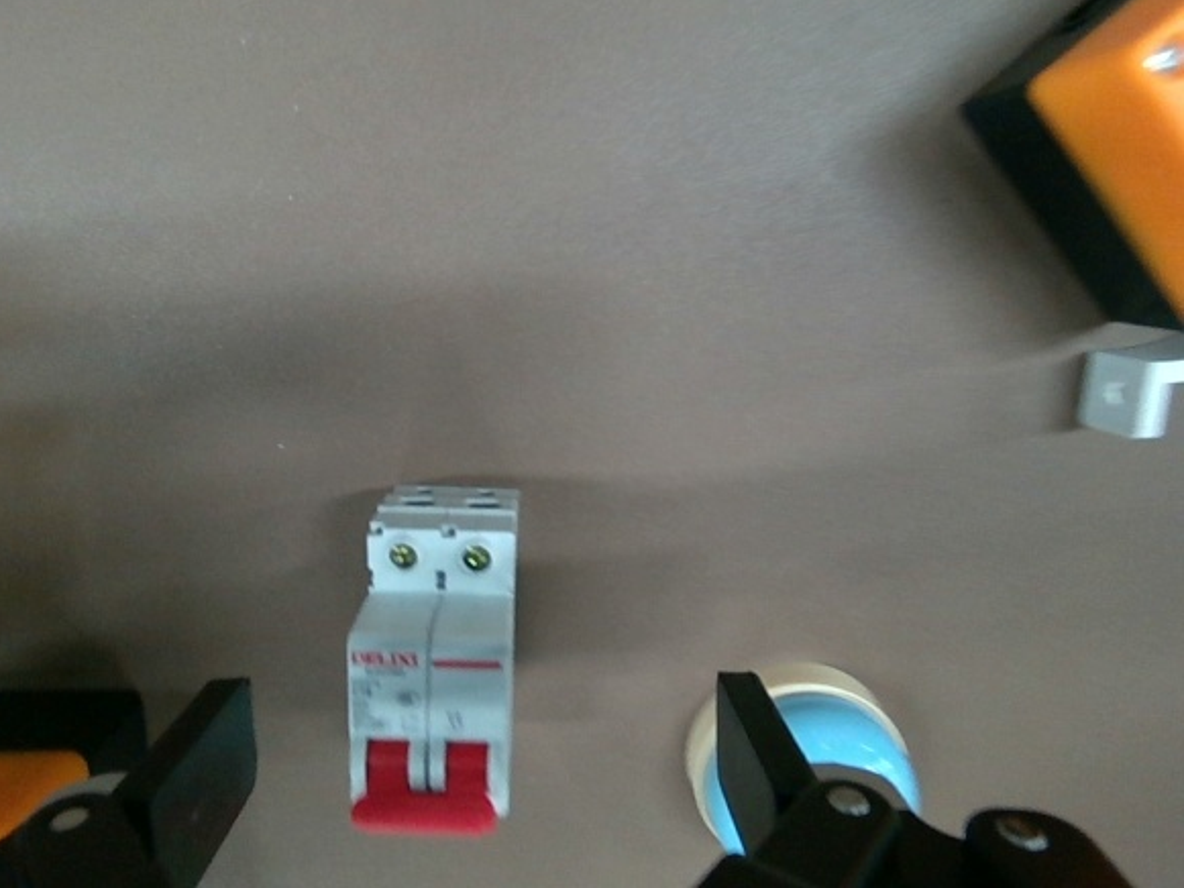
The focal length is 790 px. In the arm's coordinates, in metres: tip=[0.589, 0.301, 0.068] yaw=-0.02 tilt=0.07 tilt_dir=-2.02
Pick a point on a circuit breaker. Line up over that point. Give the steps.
Circuit breaker: pixel (433, 675)
Going straight down, the gripper lands at: (488, 665)
Error right in the image ≈ -0.012 m
Error up in the image ≈ -0.002 m
Image right, in the arm's axes = (cos(yaw), sin(yaw)) = (cos(-0.02), sin(-0.02)) = (1.000, -0.020)
Image up, in the arm's axes = (-sin(yaw), cos(yaw)) = (0.020, 1.000)
Move = error right × image right + error up × image up = -0.012 × (1.000, -0.020) + (-0.002) × (0.020, 1.000) = (-0.012, -0.002) m
Target = tip + move = (0.589, 0.301) + (-0.012, -0.002) = (0.577, 0.299) m
Distance to move = √((-0.012)² + (-0.002)²) = 0.012 m
Lined up before moving (within 0.02 m)? 0.012 < 0.02, so yes
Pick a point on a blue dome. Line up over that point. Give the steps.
Blue dome: pixel (838, 736)
Going straight down, the gripper lands at: (488, 665)
Error right in the image ≈ 0.092 m
Error up in the image ≈ -0.042 m
Image right, in the arm's axes = (cos(yaw), sin(yaw)) = (cos(-0.02), sin(-0.02)) = (1.000, -0.020)
Image up, in the arm's axes = (-sin(yaw), cos(yaw)) = (0.020, 1.000)
Move = error right × image right + error up × image up = 0.092 × (1.000, -0.020) + (-0.042) × (0.020, 1.000) = (0.091, -0.044) m
Target = tip + move = (0.589, 0.301) + (0.091, -0.044) = (0.680, 0.257) m
Distance to move = √(0.091² + (-0.044)²) = 0.101 m
Lined up before moving (within 0.02 m)? 0.101 ≥ 0.02, so no
